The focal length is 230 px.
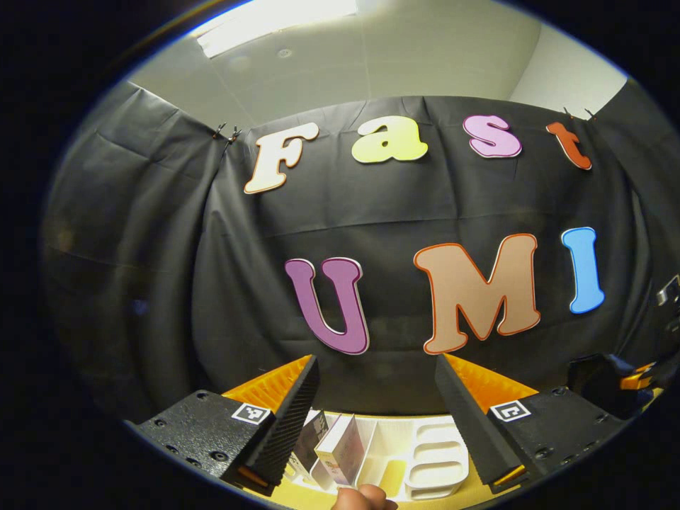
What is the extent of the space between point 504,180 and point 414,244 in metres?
0.345

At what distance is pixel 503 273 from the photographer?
0.450m

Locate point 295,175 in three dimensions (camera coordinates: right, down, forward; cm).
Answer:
(-15.0, -28.4, 67.2)

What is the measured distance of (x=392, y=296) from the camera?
20.97 inches

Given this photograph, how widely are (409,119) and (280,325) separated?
2.725 ft

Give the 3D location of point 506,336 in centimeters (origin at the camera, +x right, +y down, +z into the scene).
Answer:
(41.8, 24.2, 42.8)

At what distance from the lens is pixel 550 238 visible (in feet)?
1.370

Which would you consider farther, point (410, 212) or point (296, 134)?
point (296, 134)

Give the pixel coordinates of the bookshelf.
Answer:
(437, 453)

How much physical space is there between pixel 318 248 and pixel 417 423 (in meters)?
0.533

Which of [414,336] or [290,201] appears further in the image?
[290,201]

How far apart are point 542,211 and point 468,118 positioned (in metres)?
0.420

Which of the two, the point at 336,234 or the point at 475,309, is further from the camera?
the point at 336,234

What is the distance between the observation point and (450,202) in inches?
20.56

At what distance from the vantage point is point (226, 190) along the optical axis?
2.476 feet

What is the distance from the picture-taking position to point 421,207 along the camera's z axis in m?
0.542

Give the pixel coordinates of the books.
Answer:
(341, 446)

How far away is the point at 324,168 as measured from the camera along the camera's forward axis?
64.4cm

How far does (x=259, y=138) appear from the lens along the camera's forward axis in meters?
0.769
